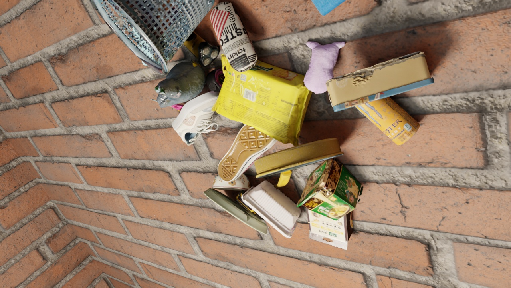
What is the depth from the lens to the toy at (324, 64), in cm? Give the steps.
Edges: (315, 41), (315, 93)
Actual size parallel to the image plane ≈ 10.5 cm
Size in the image = 93 - 41 = 52 px
Focal length ≈ 370 px
Distance = focal length * actual size / size in the image = 370 * 10.5 / 52 = 74.7 cm
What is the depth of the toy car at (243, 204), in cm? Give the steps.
Edges: (242, 190), (254, 214)
Actual size parallel to the image plane ≈ 8.0 cm
Size in the image = sqrt((254 - 242)^2 + (214 - 190)^2) = 27 px
Distance = focal length * actual size / size in the image = 370 * 8.0 / 27 = 109.6 cm
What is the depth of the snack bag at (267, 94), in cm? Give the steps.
Edges: (222, 86), (305, 113)
Actual size parallel to the image plane ≈ 20.3 cm
Size in the image = sqrt((305 - 222)^2 + (113 - 86)^2) = 87 px
Distance = focal length * actual size / size in the image = 370 * 20.3 / 87 = 86.3 cm
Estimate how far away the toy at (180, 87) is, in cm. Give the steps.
Edges: (155, 86), (204, 86)
Actual size parallel to the image plane ≈ 12.2 cm
Size in the image = 204 - 155 = 49 px
Distance = focal length * actual size / size in the image = 370 * 12.2 / 49 = 92.1 cm
